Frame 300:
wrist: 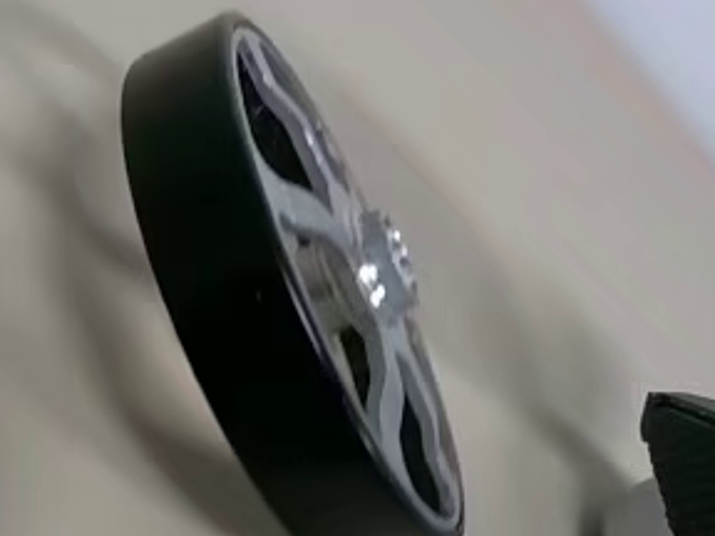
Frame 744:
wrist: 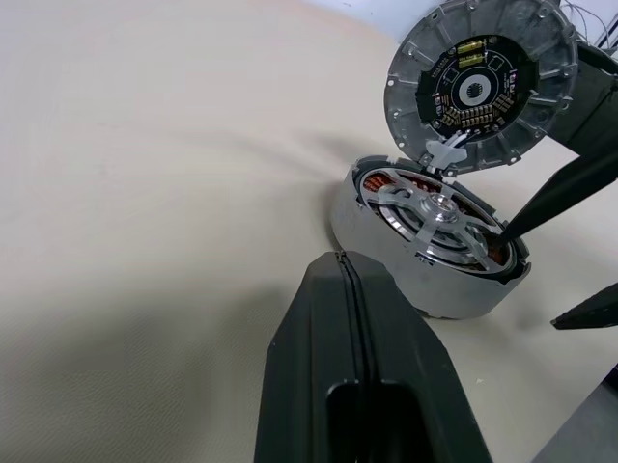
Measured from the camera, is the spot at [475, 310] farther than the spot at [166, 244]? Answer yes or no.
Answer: yes
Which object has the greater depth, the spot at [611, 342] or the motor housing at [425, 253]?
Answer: the spot at [611, 342]
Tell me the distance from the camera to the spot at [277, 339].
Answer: 0.066 m
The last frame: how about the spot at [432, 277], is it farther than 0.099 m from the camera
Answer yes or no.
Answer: yes
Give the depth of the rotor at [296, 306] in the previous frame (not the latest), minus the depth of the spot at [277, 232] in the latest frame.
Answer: -0.076 m
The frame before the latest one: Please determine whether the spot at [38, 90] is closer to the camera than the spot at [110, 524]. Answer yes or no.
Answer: no
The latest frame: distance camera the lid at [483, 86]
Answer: 0.179 m
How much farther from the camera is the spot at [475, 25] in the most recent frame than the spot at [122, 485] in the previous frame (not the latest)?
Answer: 0.045 m
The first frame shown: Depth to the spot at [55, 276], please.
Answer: 0.133 m
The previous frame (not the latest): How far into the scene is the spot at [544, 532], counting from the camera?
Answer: 0.218 m
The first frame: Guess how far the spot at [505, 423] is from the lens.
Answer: 0.234 m
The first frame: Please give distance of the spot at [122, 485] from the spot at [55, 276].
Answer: 0.032 m
